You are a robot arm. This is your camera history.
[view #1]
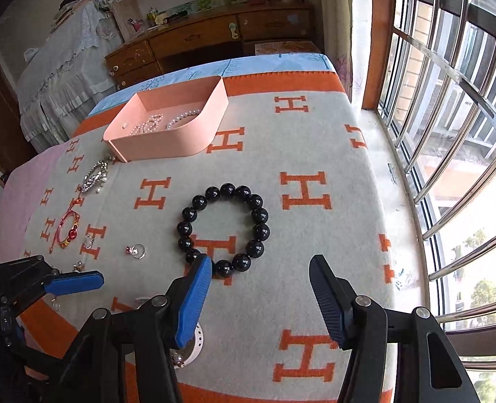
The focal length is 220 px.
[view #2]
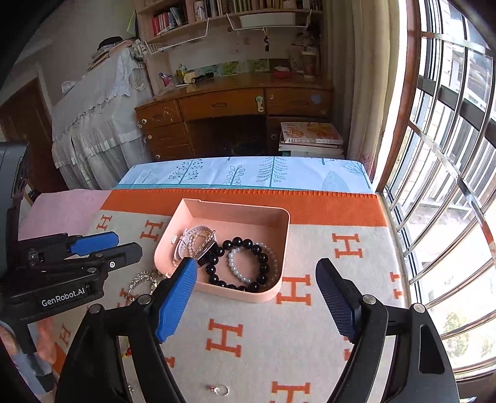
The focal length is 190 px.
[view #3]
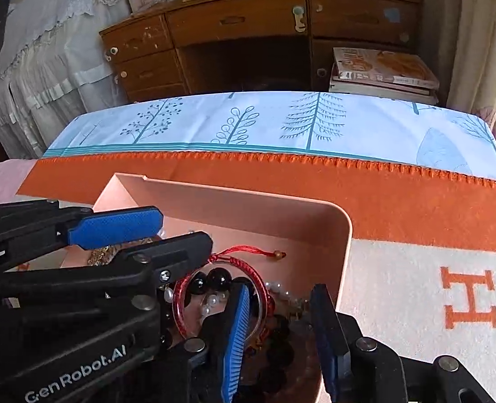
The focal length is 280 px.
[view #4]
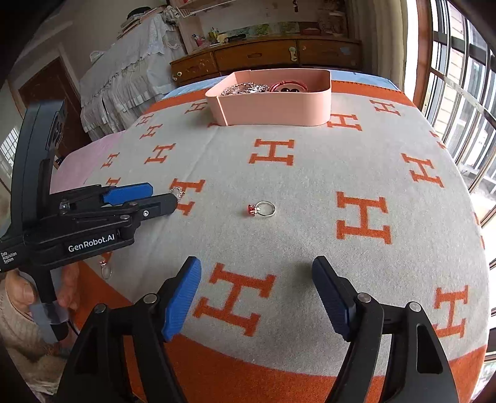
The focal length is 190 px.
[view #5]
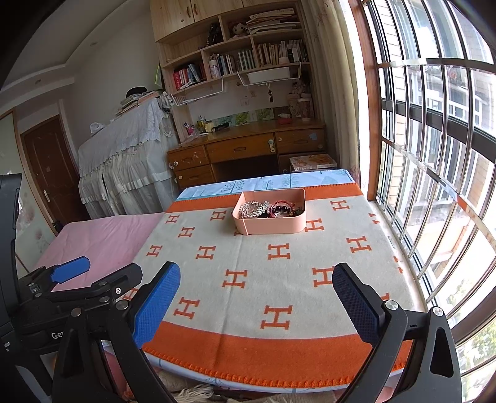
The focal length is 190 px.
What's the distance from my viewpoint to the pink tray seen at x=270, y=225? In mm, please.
485 mm
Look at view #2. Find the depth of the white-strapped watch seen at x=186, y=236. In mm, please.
290 mm
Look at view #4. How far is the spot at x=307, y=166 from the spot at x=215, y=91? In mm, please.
202 mm
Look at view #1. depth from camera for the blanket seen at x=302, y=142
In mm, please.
243 mm
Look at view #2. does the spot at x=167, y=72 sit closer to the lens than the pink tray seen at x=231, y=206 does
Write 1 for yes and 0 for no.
0
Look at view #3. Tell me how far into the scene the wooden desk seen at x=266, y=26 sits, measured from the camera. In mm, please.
766 mm
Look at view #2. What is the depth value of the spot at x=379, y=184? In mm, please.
791 mm
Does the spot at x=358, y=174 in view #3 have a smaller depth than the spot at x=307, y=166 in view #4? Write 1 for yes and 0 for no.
0
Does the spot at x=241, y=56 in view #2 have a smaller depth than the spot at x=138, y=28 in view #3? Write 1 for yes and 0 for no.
0
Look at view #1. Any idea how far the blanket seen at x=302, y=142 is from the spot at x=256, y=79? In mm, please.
193 mm
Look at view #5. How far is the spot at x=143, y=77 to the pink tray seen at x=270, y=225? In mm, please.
1993 mm
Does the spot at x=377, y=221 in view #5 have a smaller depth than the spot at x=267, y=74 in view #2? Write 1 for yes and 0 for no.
1
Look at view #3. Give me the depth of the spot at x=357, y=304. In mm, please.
151 mm
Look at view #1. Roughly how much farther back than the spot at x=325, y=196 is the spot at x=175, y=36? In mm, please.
624 mm
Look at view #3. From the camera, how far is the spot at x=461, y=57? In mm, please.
353 mm
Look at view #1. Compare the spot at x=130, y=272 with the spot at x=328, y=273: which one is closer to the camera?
the spot at x=328, y=273
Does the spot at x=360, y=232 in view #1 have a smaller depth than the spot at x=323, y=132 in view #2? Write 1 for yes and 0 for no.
1
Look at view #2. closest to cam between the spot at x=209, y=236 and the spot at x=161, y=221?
the spot at x=209, y=236
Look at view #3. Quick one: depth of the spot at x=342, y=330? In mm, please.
79 mm
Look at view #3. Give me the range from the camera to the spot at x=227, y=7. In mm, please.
739 mm
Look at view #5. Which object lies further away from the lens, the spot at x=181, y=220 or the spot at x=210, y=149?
the spot at x=210, y=149
